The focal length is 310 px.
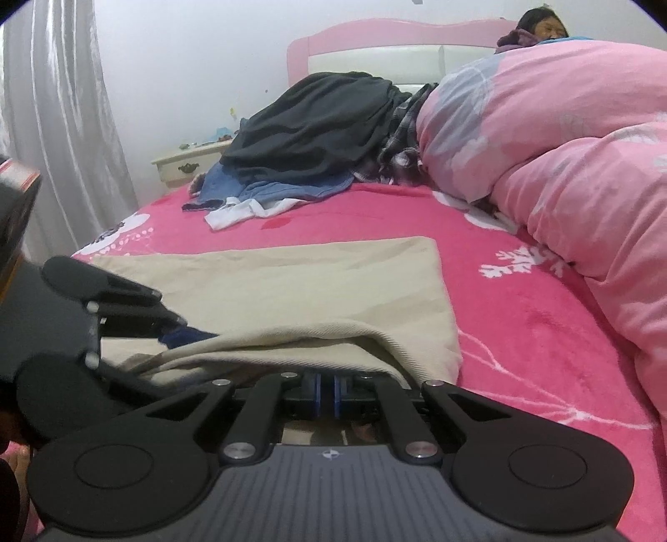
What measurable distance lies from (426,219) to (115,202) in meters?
1.520

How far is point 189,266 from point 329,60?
1345 millimetres

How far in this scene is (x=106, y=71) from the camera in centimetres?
100.4

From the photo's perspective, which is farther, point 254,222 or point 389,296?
point 254,222

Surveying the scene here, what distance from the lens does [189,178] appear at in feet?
4.572

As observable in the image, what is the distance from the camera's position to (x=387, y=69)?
1119mm

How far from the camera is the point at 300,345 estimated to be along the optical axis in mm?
139

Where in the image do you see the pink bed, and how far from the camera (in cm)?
[520, 333], 21.0 cm

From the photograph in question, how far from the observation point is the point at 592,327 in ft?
0.626

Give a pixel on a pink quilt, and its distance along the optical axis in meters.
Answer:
[563,138], 0.228 meters

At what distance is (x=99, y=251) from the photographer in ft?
1.609

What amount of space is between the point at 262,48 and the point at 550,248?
5.454 ft

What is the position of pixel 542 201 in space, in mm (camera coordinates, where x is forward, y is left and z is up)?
(251, -212, 84)

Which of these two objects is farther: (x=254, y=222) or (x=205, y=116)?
(x=205, y=116)

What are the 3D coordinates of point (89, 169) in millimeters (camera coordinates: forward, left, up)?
(1076, 1156, 555)

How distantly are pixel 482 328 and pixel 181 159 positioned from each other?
157.4 centimetres

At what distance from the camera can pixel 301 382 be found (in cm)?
10.6

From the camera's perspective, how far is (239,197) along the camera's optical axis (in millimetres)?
573
